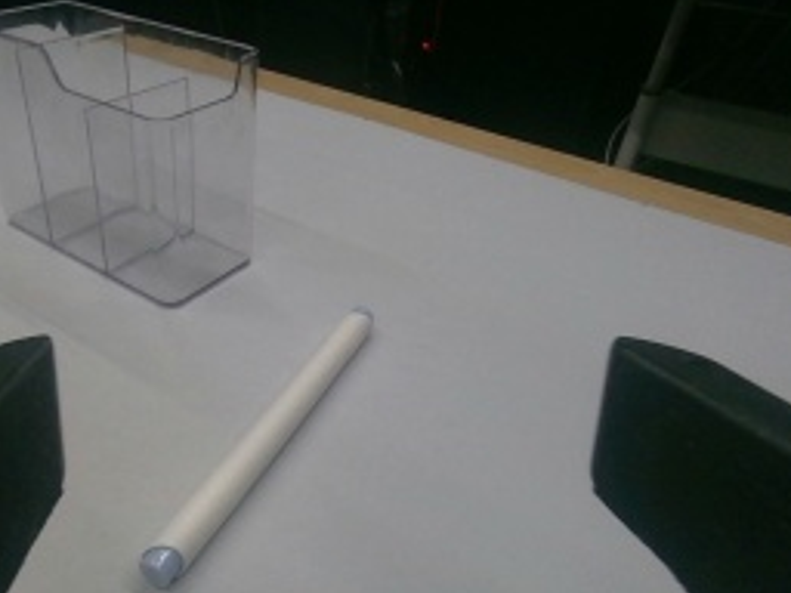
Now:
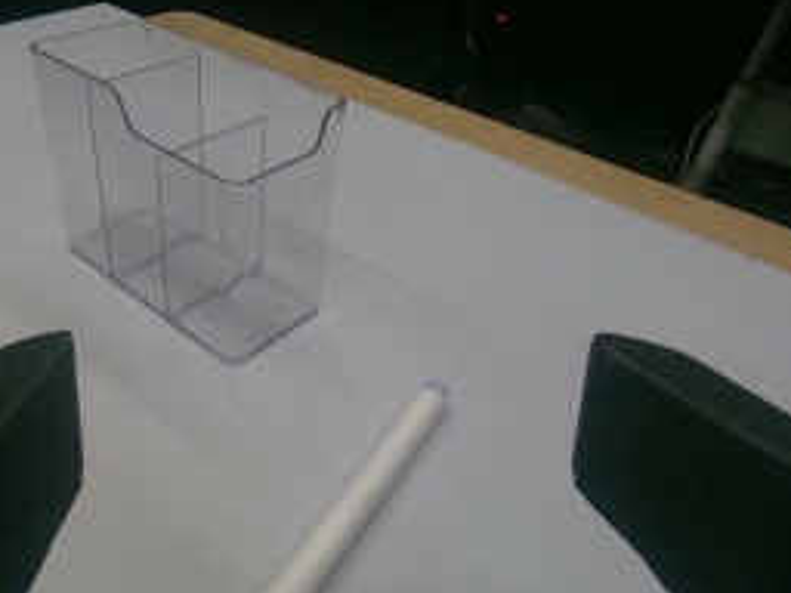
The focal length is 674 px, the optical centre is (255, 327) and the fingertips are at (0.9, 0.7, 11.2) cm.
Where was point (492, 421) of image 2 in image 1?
[417, 339]
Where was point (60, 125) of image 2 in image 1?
out of view
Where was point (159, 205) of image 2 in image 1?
[94, 182]
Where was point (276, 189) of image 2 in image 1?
[201, 133]
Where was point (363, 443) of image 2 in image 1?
[296, 363]
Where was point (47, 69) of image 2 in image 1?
out of view
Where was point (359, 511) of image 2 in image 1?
[293, 412]
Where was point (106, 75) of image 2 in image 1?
[36, 39]
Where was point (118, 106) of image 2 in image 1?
[48, 64]
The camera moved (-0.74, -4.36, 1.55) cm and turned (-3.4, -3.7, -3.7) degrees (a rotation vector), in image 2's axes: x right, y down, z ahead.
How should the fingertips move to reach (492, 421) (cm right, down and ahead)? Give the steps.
Match in image 1: (417, 339)
Lens distortion: small
Without the rotation = (417, 339) rotated by (3.4, 3.7, 3.7) degrees = (464, 311)
Shift in y = 311 − 421 = -110 px
Pixels from centre = 311 − 327 = -16 px
Depth = (focal length × move down − pixels from centre × move ahead) ÷ shift = (674 × (-4.36) − (-16) × 1.55) ÷ (-110) = (-2938.64 − (-24.8)) ÷ (-110) = -2913.84 ÷ (-110) = 26.5 cm
Right of the camera = (x − centre x) × depth ÷ focal length = (492 − 255) × 26.5 ÷ 674 = 9.3 cm
Down from the camera = (y − centre y) × depth ÷ focal length = (421 − 327) × 26.5 ÷ 674 = 3.7 cm
Offset = (right, down, depth) − fingertips = (9.3, 3.7, 26.5) − (0.9, 0.7, 11.2) = (8.4, 3.0, 15.3) cm
Is that point where the fingertips would close? no
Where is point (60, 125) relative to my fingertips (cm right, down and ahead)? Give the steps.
Match in image 1: out of view, so can't triangulate
Estimated depth ≈ 29.0 cm
Right of the camera = (x − centre x) × depth ÷ focal length = (60 − 255) × 29.0 ÷ 674 = -8.4 cm
Down from the camera = (y − centre y) × depth ÷ focal length = (125 − 327) × 29.0 ÷ 674 = -8.7 cm
Offset = (right, down, depth) − fingertips = (-8.4, -8.7, 29.0) − (0.9, 0.7, 11.2) = (-9.3, -9.4, 17.8) cm
Is that point where the fingertips would close? no
